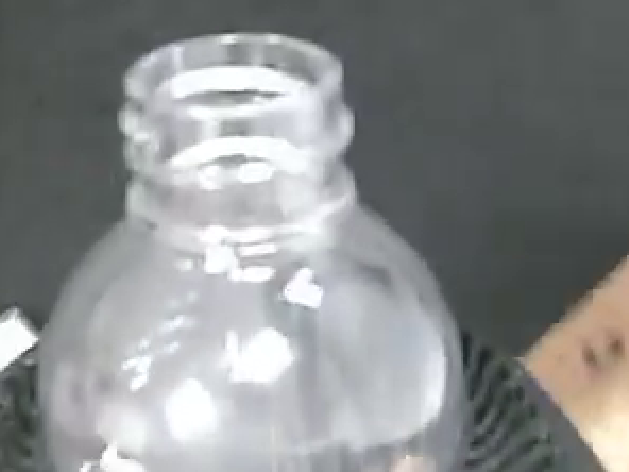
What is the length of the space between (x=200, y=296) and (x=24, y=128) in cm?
17.3

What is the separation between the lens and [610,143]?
0.28 m

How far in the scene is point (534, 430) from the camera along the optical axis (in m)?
0.10

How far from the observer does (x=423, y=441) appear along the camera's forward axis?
0.10 metres

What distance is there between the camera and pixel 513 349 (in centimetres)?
28.7

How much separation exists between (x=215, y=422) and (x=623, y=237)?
0.713ft

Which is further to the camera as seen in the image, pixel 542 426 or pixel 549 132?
pixel 549 132

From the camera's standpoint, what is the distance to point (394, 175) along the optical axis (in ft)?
0.89

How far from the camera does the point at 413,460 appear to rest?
100 millimetres

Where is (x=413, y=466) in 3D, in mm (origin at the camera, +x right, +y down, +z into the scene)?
(10, 24, 100)

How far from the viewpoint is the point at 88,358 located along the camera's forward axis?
100 millimetres

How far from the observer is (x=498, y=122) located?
0.28 metres

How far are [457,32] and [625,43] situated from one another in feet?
0.16

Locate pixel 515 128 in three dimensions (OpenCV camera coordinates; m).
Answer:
(0.058, -0.031, 0.276)

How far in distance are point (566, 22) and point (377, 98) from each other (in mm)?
59

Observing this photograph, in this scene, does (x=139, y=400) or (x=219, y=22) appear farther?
(x=219, y=22)

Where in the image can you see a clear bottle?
(239, 266)
